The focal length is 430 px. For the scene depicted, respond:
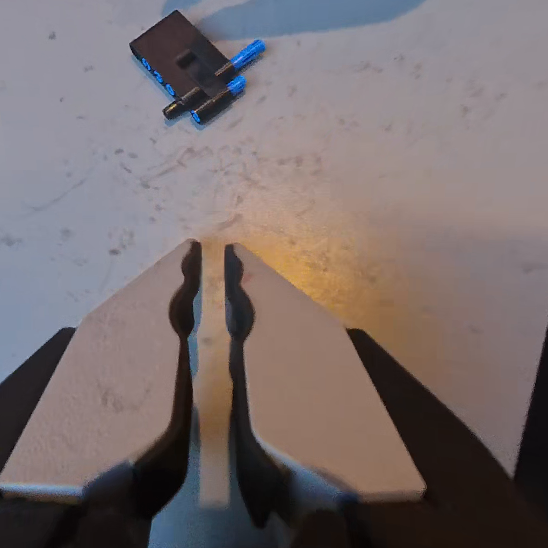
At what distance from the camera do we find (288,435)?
0.236 feet

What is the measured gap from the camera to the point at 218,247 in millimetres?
155

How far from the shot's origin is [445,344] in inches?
5.88

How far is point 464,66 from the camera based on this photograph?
179 millimetres

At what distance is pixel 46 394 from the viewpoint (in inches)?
2.88

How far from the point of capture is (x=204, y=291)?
150mm

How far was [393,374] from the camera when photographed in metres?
0.087

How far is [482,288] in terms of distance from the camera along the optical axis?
15.5 cm

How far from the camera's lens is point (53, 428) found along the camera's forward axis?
6.8 cm
